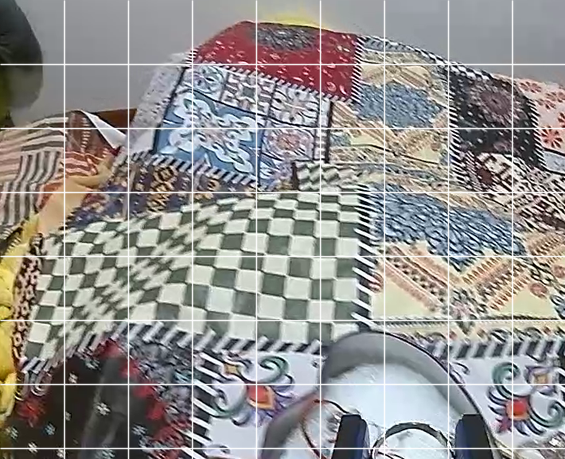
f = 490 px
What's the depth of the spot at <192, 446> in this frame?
Approximately 214 millimetres.
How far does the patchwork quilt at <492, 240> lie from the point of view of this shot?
Approximately 313 millimetres.
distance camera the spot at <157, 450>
Approximately 212 millimetres.
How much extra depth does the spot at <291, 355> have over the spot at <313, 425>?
Approximately 63 millimetres.
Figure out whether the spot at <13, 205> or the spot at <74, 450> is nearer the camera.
The spot at <74, 450>.
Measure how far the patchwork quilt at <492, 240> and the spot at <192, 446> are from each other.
Approximately 234 millimetres.
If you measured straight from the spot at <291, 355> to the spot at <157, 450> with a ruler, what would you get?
Approximately 89 millimetres.
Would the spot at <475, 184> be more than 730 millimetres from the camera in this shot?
Nope.
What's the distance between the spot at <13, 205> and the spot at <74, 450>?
Approximately 716 millimetres.
